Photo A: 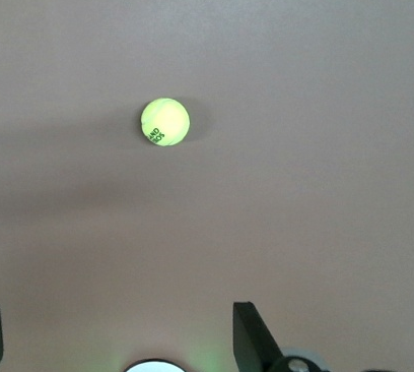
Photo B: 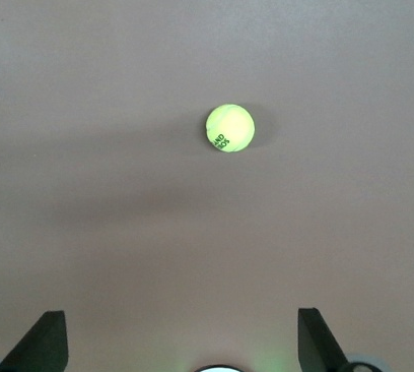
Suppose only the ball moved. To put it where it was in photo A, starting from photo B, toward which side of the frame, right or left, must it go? left
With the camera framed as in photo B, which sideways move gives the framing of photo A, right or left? right
